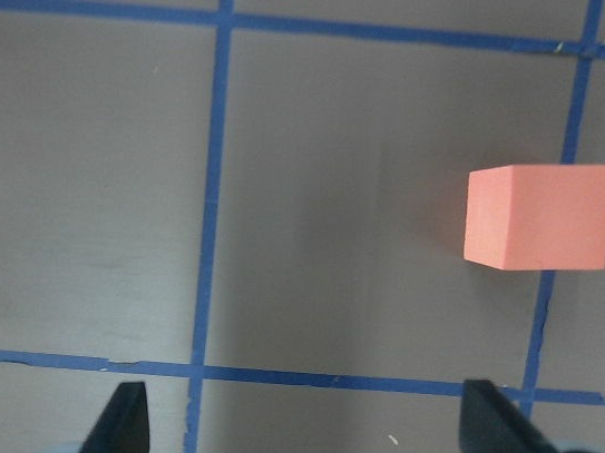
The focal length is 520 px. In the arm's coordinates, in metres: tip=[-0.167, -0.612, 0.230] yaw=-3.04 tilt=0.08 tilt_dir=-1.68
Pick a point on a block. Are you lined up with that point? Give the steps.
Block: at (537, 217)
Where the gripper would land: (284, 283)
Offset right in the picture ≈ 0.143 m
Offset up in the picture ≈ 0.046 m
Picture right, in the arm's axes = (cos(yaw), sin(yaw)) = (cos(-3.04), sin(-3.04)) = (-0.995, -0.101)
Picture up, in the arm's axes = (-sin(yaw), cos(yaw)) = (0.101, -0.995)
Move = offset right × picture right + offset up × picture up = 0.143 × (-0.995, -0.101) + 0.046 × (0.101, -0.995) = (-0.138, -0.060) m
New position = tip + move = (-0.167, -0.612) + (-0.138, -0.060) = (-0.305, -0.672) m
Distance to move = √((-0.138)² + (-0.060)²) = 0.150 m
Lined up (within 0.02 m)? 0.150 ≥ 0.02, so no
